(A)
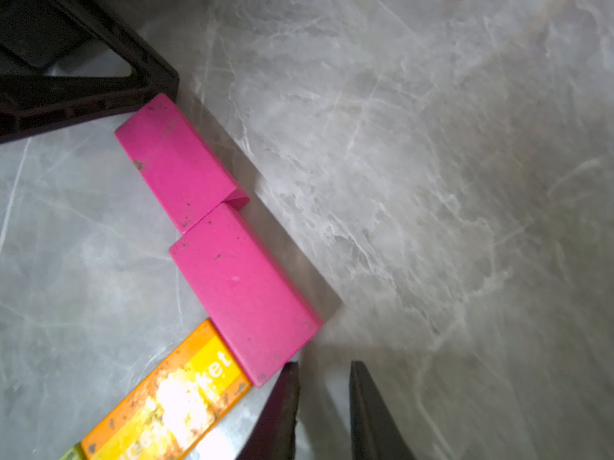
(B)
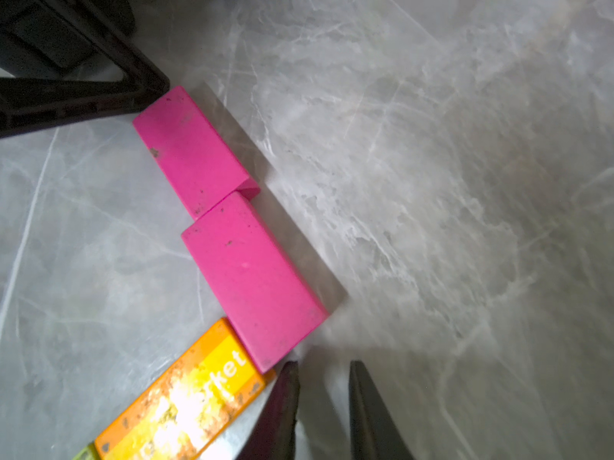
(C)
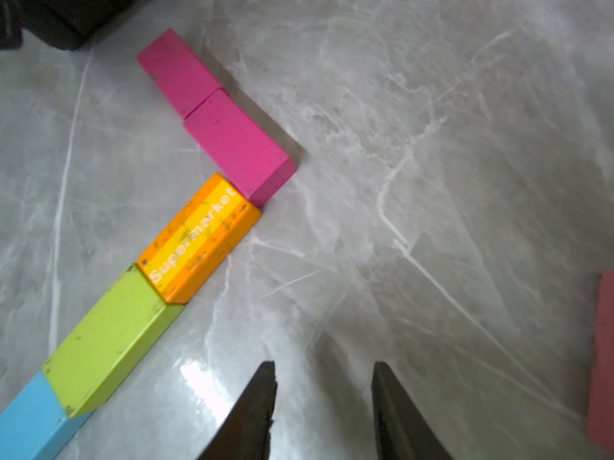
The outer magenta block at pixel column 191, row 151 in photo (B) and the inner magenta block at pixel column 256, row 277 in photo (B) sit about 0.060 meters from each other.
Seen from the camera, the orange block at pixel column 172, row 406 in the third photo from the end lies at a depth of 0.091 meters.
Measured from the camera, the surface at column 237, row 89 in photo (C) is 0.163 meters away.
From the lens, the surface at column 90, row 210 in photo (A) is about 0.132 meters away.
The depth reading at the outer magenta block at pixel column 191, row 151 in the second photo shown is 0.116 meters.
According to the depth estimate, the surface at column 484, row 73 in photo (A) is 0.116 meters from the camera.
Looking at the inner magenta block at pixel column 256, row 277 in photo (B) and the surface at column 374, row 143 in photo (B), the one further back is the surface at column 374, row 143 in photo (B).
